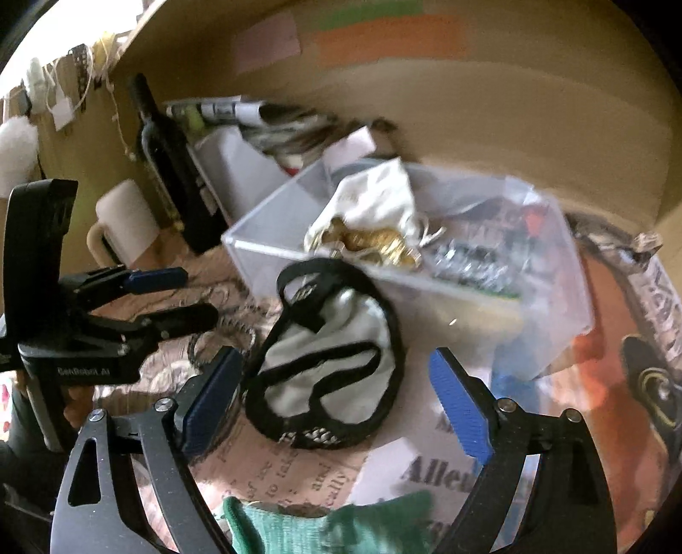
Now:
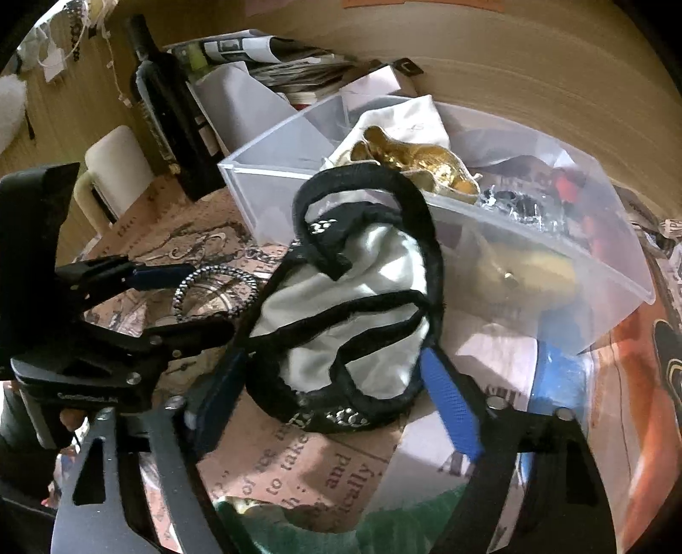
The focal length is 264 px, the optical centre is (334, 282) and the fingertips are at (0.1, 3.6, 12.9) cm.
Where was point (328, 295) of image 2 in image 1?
[310, 345]
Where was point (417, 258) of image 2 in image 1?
[379, 313]
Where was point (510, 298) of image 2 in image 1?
[464, 339]
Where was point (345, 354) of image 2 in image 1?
[319, 390]
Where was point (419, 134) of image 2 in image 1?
[386, 201]
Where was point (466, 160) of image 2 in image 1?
[435, 211]
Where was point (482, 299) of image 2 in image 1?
[442, 340]
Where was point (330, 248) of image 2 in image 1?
[312, 308]
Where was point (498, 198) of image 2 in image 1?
[456, 250]
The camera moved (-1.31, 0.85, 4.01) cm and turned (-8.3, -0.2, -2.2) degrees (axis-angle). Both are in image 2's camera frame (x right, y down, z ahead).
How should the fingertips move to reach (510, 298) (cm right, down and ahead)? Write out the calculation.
In image 1: (464, 339)
Lens distortion: too large to triangulate
Depth ≈ 11.2 cm
Right of the camera ≈ 8.9 cm
Down from the camera ≈ 0.8 cm
Offset = (right, down, depth) - fingertips = (8.9, 0.8, 11.2) - (0.1, 3.6, 12.9) = (8.8, -2.8, -1.7) cm
If I closed now, would that point be between the fingertips? no
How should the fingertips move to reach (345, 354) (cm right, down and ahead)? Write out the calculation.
In image 1: (319, 390)
Lens distortion: small
With the camera's turn undone = (319, 390) rotated by (8.3, 0.2, 2.2) degrees = (317, 347)
Disparity in x = 317 - 345 = -28 px
Pixels from centre = 317 - 334 = -17 px
Depth = (focal length * move right - pixels from centre * move ahead) / disparity = (264 * (-1.31) - (-17) * 4.01) / (-28) = (-345.84 - (-68.17)) / (-28) = -277.67 / (-28) = 9.9 cm
Right of the camera = (x - centre x) * depth / focal length = (345 - 334) * 9.9 / 264 = 0.4 cm
Down from the camera = (y - centre y) * depth / focal length = (354 - 282) * 9.9 / 264 = 2.7 cm
Offset = (right, down, depth) - fingertips = (0.4, 2.7, 9.9) - (0.1, 3.6, 12.9) = (0.3, -0.9, -3.0) cm
If I closed now, would that point be between the fingertips? maybe
